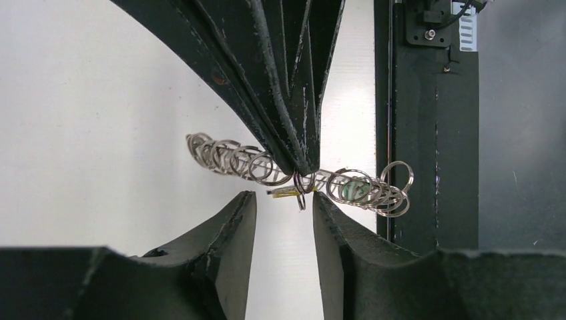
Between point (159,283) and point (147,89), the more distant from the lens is point (147,89).
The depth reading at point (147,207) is 14.1 in.
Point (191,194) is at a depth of 14.4 in.
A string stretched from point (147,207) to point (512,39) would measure 22.5 in.
